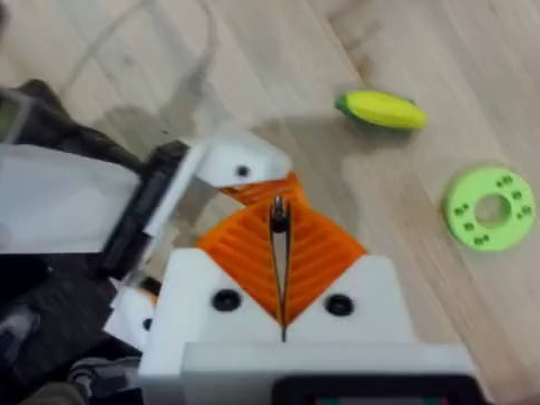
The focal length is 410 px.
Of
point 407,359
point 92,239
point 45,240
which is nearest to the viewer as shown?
point 407,359

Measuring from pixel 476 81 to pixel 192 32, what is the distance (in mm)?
300

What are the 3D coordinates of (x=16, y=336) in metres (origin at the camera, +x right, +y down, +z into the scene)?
(-0.883, 0.468, 1.443)

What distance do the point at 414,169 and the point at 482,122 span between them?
0.085 m

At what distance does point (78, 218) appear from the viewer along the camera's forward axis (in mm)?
233

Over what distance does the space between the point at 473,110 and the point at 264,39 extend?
0.231 meters

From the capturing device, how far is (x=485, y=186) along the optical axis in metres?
0.423

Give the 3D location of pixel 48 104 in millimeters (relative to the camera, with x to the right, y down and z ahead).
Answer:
(-234, -104, 435)

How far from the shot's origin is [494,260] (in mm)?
456

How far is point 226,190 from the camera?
278 mm

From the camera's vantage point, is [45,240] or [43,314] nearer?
[45,240]

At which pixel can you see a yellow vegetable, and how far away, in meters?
(383, 109), 0.405 meters

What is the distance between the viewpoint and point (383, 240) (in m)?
0.457

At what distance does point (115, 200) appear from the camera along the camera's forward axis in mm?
251

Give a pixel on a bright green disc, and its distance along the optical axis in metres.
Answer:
(489,208), 0.445 metres

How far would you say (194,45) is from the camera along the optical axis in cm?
42.8

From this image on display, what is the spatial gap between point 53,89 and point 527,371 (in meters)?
0.618

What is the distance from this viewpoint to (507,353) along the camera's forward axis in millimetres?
473

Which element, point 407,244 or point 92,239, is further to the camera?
point 407,244
